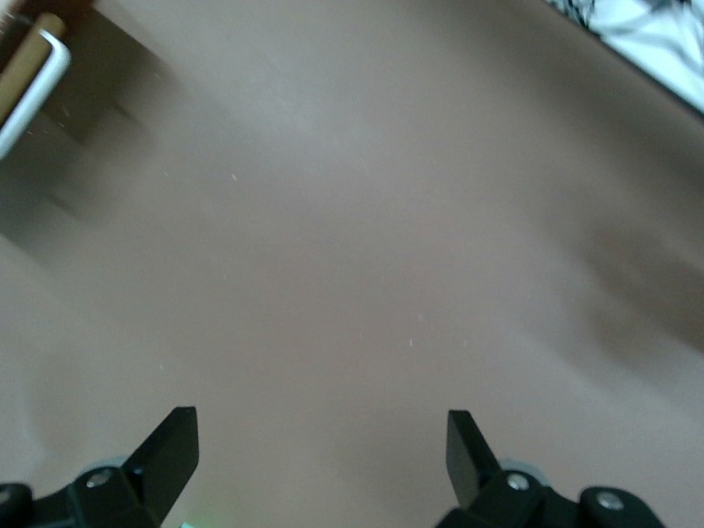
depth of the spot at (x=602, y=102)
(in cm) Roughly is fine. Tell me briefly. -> It's roughly 58 centimetres from the lens.
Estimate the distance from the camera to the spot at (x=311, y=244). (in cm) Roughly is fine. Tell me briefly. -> The depth is 62 centimetres.
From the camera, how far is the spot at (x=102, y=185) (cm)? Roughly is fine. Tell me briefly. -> It's 64 centimetres away.
